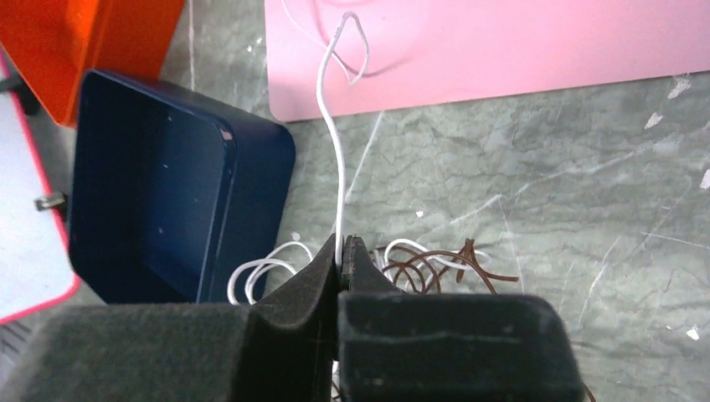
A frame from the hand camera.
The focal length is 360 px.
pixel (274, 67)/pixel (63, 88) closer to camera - Pixel (274, 67)
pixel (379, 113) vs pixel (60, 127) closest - Pixel (379, 113)
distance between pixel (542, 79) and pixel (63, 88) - 436 millimeters
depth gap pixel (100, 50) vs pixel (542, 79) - 108 millimeters
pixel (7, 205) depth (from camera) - 400 millimeters
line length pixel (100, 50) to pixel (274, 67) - 149 millimeters
